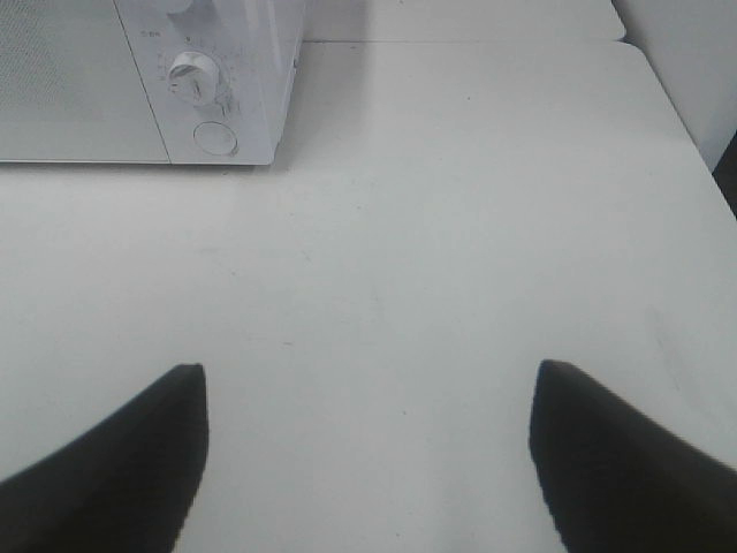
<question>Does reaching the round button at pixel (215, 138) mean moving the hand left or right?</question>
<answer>Left.</answer>
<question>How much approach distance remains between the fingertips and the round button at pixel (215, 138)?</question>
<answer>40.1 cm.</answer>
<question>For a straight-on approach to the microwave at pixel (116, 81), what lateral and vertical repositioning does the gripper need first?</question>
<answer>19.1 cm left; 3.7 cm up.</answer>
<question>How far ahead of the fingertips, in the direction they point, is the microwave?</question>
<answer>37.9 cm.</answer>
